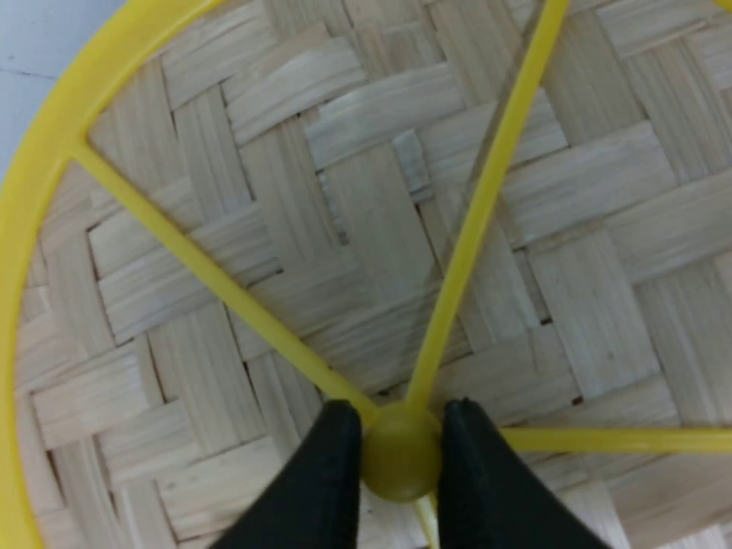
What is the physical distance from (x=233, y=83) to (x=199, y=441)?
0.07 meters

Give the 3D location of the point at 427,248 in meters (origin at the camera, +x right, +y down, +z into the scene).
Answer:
(0.011, -0.005, 0.124)

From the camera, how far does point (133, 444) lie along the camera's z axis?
13.3cm

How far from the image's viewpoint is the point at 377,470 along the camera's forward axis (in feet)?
0.35

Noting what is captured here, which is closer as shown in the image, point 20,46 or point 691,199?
point 691,199

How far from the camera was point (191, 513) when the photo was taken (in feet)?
0.42

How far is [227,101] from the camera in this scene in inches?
5.08

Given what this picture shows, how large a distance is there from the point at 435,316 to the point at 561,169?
3.4cm

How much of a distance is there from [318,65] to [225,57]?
18 mm

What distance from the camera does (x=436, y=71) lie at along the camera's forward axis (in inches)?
4.79

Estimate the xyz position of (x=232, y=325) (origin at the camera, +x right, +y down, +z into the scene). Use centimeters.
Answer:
(-2.4, 0.9, 12.7)

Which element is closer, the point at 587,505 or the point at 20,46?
the point at 587,505

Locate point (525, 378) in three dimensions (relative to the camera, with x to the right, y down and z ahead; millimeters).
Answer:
(29, 19, 122)

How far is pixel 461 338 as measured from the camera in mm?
123

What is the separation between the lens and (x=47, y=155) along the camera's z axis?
0.446 feet

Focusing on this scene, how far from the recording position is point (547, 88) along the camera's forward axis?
0.393 feet

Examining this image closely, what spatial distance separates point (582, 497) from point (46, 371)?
105 millimetres

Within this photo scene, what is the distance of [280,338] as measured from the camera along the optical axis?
12.5 cm

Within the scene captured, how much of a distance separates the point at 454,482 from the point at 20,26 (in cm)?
17.6

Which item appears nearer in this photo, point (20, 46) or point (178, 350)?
point (178, 350)
